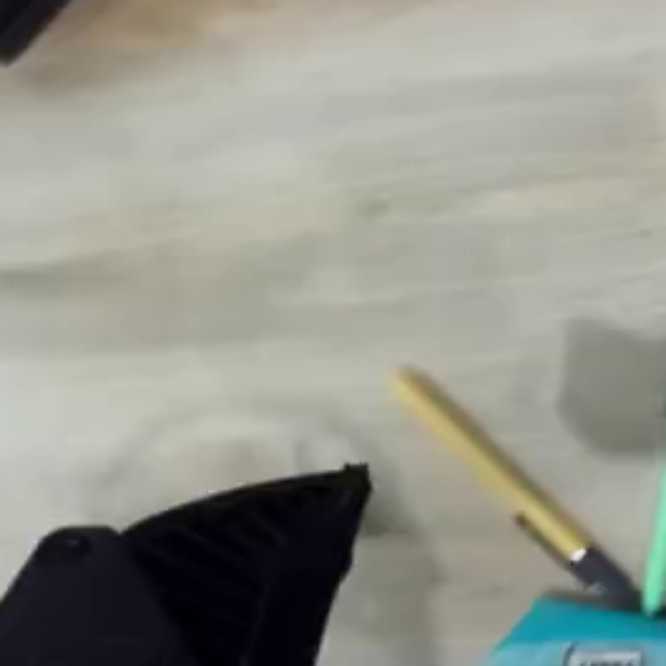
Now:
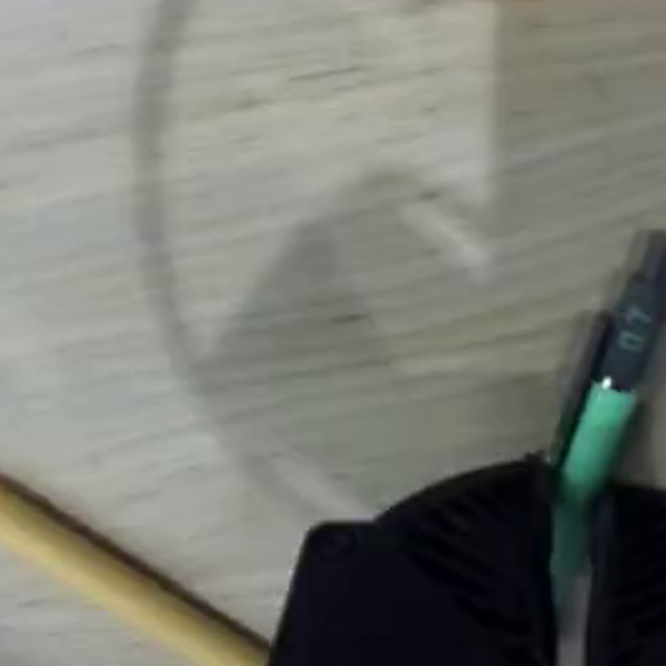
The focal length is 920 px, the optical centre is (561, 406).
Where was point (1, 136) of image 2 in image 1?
[452, 188]
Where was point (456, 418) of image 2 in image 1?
[638, 356]
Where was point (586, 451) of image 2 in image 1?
out of view
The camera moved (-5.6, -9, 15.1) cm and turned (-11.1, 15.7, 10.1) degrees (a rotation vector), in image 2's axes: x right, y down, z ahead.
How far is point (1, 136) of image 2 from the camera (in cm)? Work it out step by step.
Match in image 1: (452, 188)
Lens distortion: small
Without the rotation = (452, 188) rotated by (11.1, -15.7, -10.1) degrees = (102, 11)
Shift in y = 11 - 136 = -125 px
Pixels from centre = 11 - 406 = -395 px
Depth = (focal length * move down - pixels from centre * move ahead) / shift = (920 * (-9) - (-395) * 15.1) / (-125) = (-8280 - (-5964.5)) / (-125) = -2315.5 / (-125) = 18.5 cm
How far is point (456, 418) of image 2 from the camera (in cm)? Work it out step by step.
Match in image 1: (638, 356)
Lens distortion: small
Without the rotation = (638, 356) rotated by (11.1, -15.7, -10.1) degrees = (356, 180)
Shift in y = 180 - 418 = -238 px
Pixels from centre = 180 - 406 = -226 px
Depth = (focal length * move down - pixels from centre * move ahead) / shift = (920 * (-9) - (-226) * 15.1) / (-238) = (-8280 - (-3412.6)) / (-238) = -4867.4 / (-238) = 20.5 cm
